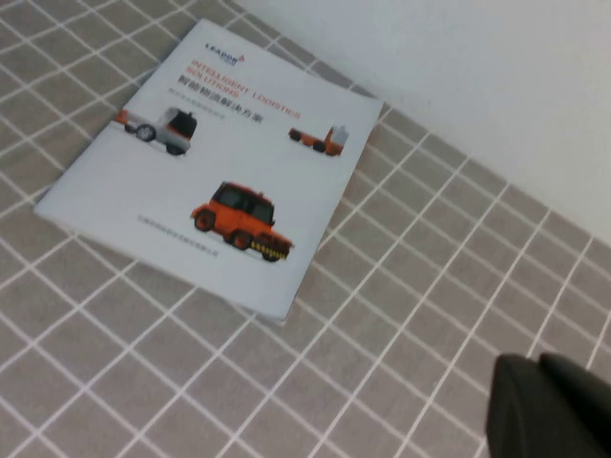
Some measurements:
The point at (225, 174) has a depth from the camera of 51.4 cm.
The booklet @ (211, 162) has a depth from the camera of 51.6 cm.
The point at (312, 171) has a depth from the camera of 54.2 cm.
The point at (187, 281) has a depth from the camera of 44.8 cm.
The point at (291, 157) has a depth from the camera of 54.4 cm.
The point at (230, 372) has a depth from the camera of 41.6 cm.
